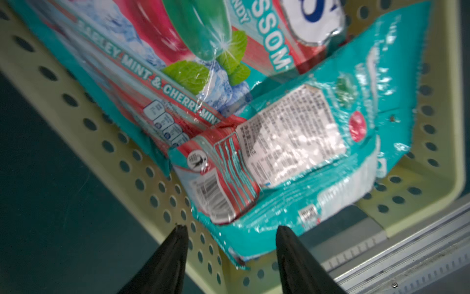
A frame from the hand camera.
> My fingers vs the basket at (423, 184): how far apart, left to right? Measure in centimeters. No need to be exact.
Right 16 centimeters.
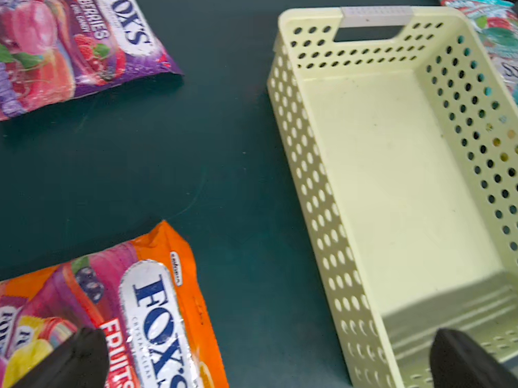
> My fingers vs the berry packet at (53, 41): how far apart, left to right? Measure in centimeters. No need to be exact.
Left 18 centimeters.
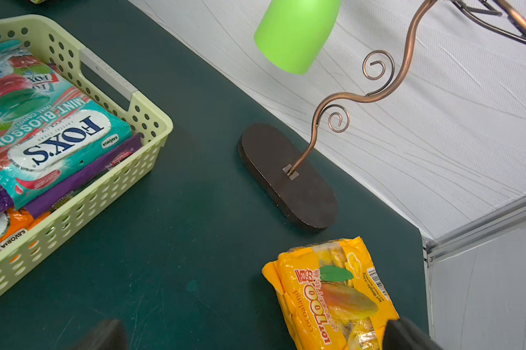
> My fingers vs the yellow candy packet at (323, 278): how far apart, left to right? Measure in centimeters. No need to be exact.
Right 9 centimeters.
